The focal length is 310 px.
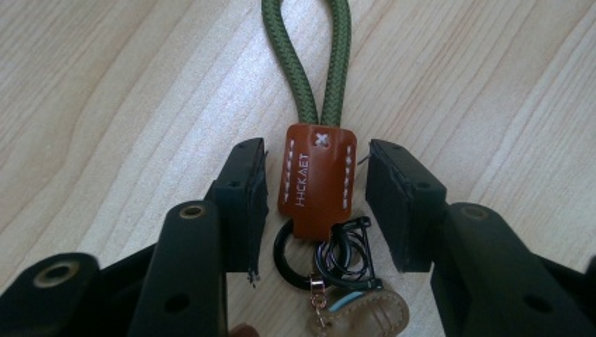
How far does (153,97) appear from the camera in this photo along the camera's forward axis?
11.3 centimetres

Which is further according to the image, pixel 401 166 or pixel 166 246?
pixel 401 166

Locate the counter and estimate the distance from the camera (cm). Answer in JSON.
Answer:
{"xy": [106, 106], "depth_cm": 11.2}

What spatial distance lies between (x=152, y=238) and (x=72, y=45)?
0.077 m

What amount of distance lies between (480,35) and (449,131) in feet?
0.135

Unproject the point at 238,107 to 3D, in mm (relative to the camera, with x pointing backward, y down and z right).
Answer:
(-115, -23, -23)

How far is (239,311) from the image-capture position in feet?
0.372

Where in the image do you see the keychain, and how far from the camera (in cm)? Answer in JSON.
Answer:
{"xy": [315, 180], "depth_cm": 10.5}

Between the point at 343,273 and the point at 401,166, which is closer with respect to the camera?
the point at 401,166

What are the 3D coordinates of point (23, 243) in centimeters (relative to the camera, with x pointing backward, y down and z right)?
(-10.9, 2.7, -9.9)

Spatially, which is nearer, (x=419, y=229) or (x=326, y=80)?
(x=419, y=229)

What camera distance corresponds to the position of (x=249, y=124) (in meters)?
0.115

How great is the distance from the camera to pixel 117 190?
112 mm

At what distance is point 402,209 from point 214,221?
1.83 inches

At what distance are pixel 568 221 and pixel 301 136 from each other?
0.374 feet

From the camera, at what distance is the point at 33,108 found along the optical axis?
0.361ft

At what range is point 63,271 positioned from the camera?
0.058 m

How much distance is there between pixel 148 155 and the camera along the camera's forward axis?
113mm

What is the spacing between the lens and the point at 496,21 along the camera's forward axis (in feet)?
0.402
